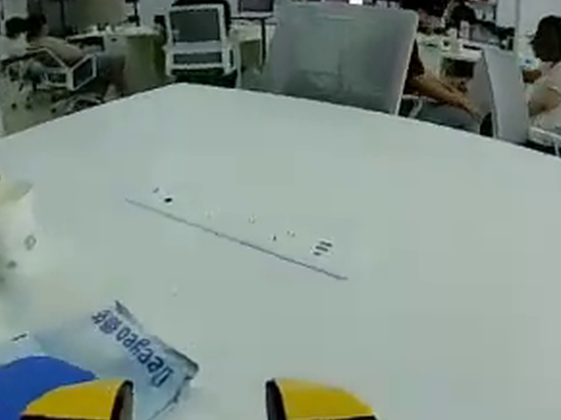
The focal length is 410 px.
Does the surface at (328,91) fall at a range of less than 70 centimetres from the camera? Return a boolean. False
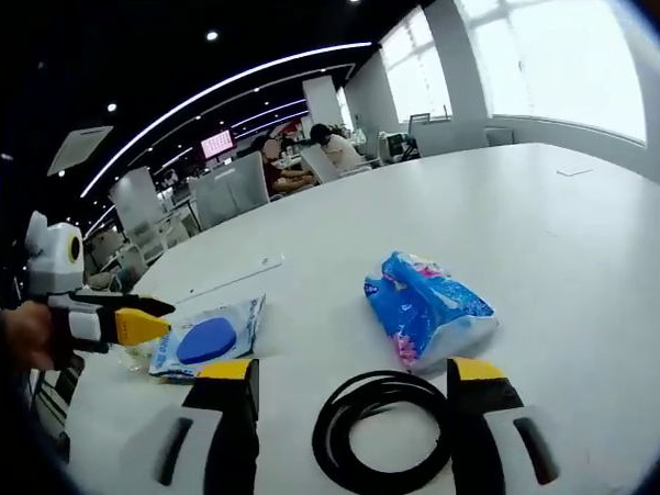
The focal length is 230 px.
Does the surface at (177,231) fall at a range of less than 140 centimetres from the camera? Return a boolean. False
